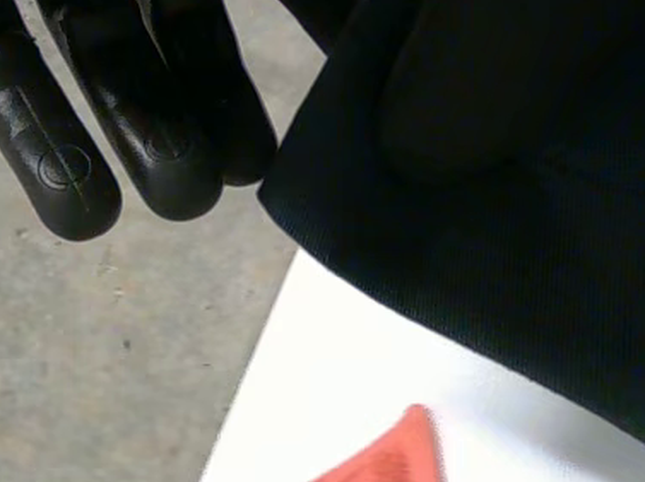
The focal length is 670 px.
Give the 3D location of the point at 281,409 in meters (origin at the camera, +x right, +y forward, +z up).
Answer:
(-0.028, 0.453, -0.113)

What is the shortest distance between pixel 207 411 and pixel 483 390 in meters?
0.336

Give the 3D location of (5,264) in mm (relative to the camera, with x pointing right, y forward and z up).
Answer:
(-243, 494, -18)

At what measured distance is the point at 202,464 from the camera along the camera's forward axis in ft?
1.811

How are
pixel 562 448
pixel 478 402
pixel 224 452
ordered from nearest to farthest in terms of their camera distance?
1. pixel 562 448
2. pixel 478 402
3. pixel 224 452

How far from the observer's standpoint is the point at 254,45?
555mm

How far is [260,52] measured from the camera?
0.557 m

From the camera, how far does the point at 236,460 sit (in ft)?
1.599

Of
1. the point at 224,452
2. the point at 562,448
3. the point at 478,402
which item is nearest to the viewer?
the point at 562,448

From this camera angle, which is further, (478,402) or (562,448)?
(478,402)

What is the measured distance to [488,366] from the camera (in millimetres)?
272

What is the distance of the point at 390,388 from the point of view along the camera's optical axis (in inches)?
13.00

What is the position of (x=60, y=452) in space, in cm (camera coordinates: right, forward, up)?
(-20.6, 51.3, -16.7)

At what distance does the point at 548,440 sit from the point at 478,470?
0.112ft

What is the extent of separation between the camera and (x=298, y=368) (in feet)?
1.489

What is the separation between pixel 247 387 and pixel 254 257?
0.349ft

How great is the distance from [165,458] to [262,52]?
1.137 feet

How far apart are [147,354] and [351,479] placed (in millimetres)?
272

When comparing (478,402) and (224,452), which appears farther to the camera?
(224,452)

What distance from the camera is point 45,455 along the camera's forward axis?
50.9 centimetres

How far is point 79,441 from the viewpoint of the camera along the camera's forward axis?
51.8 centimetres

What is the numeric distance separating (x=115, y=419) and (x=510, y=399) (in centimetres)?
37.1
